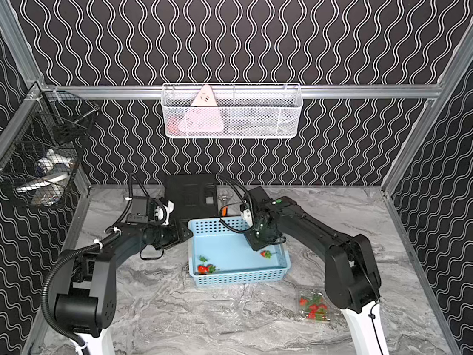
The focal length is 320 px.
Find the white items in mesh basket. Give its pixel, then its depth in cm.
(52, 171), 86.6 cm
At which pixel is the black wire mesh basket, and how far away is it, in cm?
(38, 166), 85.1 cm
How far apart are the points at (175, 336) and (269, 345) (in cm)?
25.7
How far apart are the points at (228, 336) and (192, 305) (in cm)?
13.9
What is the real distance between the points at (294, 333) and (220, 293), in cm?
23.9
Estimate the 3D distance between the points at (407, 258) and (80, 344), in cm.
98.0
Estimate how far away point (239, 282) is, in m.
0.957
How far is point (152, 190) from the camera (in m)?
1.224
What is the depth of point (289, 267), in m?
0.914
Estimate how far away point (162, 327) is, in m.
0.886
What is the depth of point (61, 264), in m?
0.492
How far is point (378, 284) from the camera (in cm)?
62.1
